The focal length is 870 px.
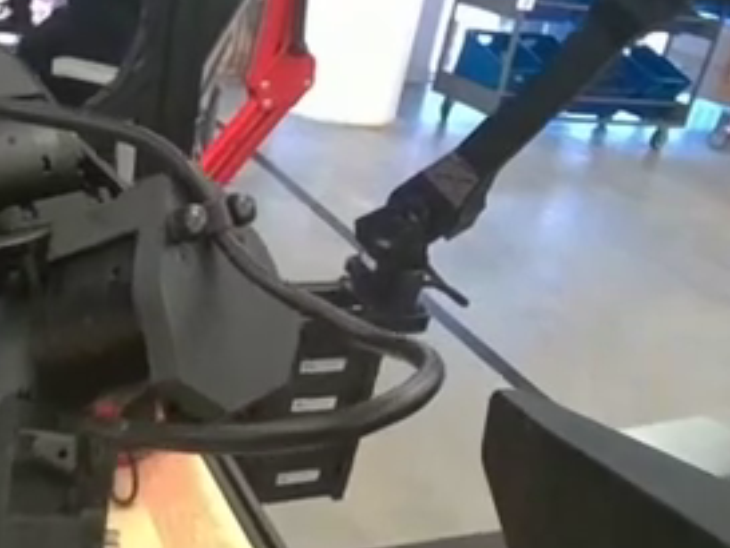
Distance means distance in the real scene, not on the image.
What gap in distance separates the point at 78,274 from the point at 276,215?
10.473ft

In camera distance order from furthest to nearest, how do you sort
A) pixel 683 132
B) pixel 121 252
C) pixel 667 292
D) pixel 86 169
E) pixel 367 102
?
pixel 683 132 > pixel 367 102 > pixel 667 292 > pixel 86 169 > pixel 121 252

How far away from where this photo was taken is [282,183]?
3837 mm

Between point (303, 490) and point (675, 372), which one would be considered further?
point (675, 372)

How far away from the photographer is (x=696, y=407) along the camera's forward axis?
2758 millimetres

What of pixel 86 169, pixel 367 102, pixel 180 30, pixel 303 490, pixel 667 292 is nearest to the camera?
pixel 86 169

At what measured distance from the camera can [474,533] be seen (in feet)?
6.645

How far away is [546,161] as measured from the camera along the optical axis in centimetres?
507.7

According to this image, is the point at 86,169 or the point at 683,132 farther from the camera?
the point at 683,132

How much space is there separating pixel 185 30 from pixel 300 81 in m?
0.092

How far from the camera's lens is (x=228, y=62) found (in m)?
0.652

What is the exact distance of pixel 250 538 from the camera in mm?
539

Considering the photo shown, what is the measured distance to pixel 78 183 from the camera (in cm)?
32.0

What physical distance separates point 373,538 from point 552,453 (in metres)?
1.903

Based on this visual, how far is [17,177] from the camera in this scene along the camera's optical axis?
29.5 cm

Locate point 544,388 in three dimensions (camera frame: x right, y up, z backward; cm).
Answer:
(49.8, -33.1, -265.9)

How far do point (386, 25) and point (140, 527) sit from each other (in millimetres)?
4351

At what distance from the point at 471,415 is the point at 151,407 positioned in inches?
90.14

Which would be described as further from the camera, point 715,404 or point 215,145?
point 715,404

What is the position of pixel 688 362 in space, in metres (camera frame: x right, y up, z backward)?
(1.011, -0.282, -3.041)

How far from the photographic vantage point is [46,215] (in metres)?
0.300

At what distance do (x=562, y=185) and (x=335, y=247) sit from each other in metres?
1.804

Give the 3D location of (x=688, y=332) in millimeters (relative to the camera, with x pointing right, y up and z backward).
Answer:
(1089, -202, -3275)
